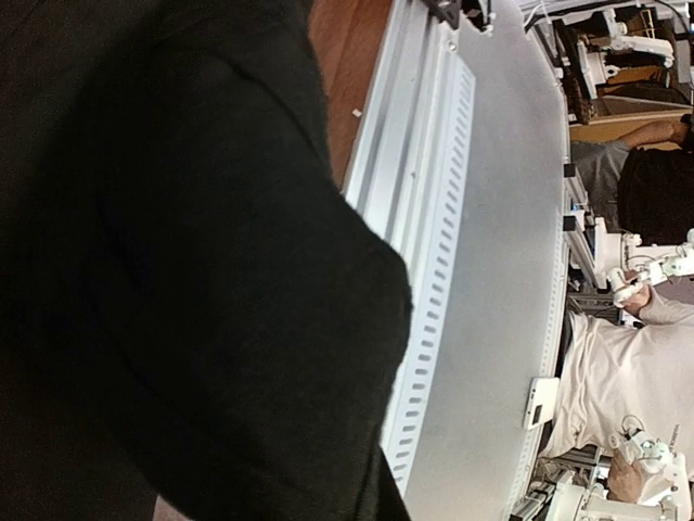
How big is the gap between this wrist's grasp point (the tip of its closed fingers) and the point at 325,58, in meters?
0.210

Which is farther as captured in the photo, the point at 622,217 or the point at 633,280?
the point at 622,217

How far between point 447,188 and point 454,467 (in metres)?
0.264

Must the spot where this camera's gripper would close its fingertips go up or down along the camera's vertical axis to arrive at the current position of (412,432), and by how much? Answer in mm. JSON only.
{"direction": "down", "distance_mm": 71}

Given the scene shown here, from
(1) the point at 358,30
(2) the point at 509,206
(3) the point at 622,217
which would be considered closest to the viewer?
(1) the point at 358,30

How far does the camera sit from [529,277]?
44.1cm

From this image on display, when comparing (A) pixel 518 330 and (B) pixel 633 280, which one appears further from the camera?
(B) pixel 633 280

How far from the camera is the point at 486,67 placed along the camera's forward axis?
35.6 centimetres

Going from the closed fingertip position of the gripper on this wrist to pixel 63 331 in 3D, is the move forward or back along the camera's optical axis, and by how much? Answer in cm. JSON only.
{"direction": "back", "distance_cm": 1.8}

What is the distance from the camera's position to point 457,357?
304mm

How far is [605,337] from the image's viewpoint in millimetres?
782

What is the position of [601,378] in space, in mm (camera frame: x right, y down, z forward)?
(597, 259, 728)

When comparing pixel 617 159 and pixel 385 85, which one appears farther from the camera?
pixel 617 159

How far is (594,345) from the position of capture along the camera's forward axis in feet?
2.548

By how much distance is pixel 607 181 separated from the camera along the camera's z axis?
3.381 ft

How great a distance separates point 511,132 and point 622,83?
10.560 feet

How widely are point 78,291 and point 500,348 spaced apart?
0.388 meters

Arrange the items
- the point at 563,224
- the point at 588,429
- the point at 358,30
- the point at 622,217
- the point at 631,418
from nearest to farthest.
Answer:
the point at 358,30, the point at 563,224, the point at 631,418, the point at 588,429, the point at 622,217

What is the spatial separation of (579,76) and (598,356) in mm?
866

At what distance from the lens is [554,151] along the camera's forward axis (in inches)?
21.95

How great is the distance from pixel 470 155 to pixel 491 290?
13.5 centimetres

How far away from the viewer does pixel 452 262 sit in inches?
11.55

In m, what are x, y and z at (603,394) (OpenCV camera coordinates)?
(0.600, 0.298, 0.715)

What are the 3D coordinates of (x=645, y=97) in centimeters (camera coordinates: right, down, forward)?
(230.7, -139.3, 204.8)

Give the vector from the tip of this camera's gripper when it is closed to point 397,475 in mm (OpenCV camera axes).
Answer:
(30, 105, 158)

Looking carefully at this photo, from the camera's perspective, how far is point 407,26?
0.252 metres

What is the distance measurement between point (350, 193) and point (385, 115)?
68 mm
